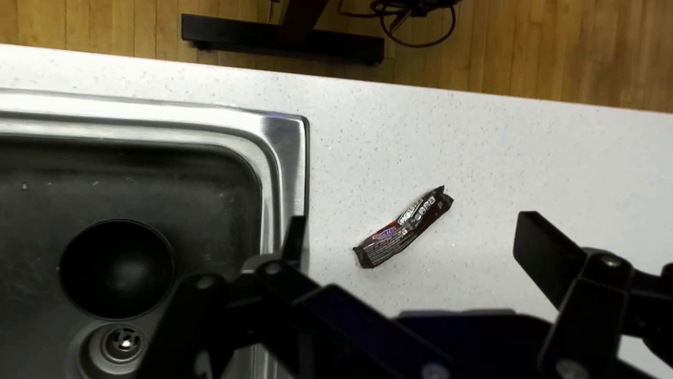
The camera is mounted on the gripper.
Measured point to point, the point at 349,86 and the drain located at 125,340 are 41.2 centimeters apart.
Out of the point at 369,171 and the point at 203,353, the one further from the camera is the point at 369,171.
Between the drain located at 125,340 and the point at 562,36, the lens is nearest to the drain located at 125,340.
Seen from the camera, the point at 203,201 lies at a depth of 46.8 centimeters.
